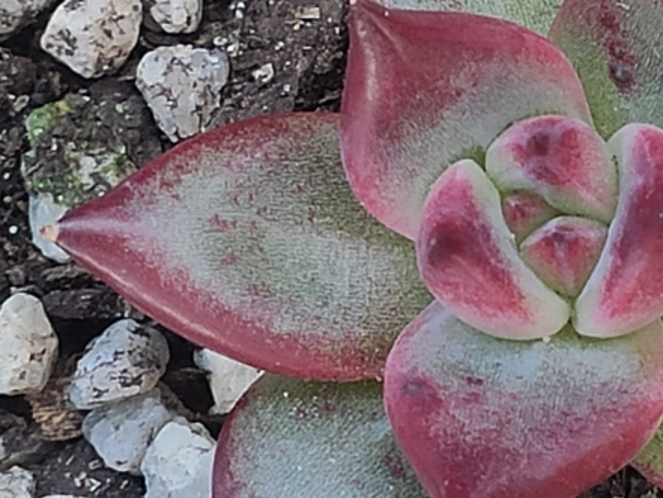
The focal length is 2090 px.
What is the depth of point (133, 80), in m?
0.142
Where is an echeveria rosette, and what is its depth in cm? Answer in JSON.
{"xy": [570, 221], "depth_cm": 11.5}
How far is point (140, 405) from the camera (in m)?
0.134
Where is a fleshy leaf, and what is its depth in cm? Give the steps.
Position in the image: (254, 249)
Endpoints: (92, 200), (420, 306)
Size in the image = √((420 - 92)² + (306 - 200)²) = 345 px
Actual size ≈ 2.0 cm
Distance from the camera = focal length × actual size / size in the image = 2090 × 2.0 / 345 = 12.1 cm
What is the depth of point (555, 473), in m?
0.108
